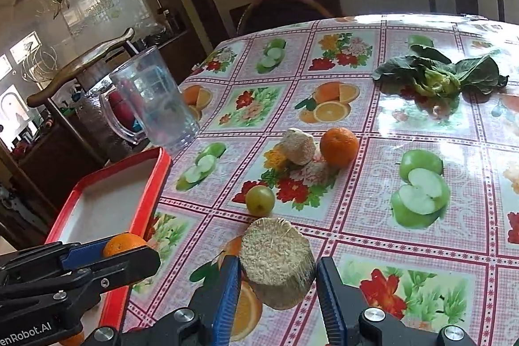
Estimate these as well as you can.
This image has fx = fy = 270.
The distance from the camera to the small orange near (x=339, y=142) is 23 cm.
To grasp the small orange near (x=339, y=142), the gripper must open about 4 cm.
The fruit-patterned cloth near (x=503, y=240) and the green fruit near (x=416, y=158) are 11 cm apart.
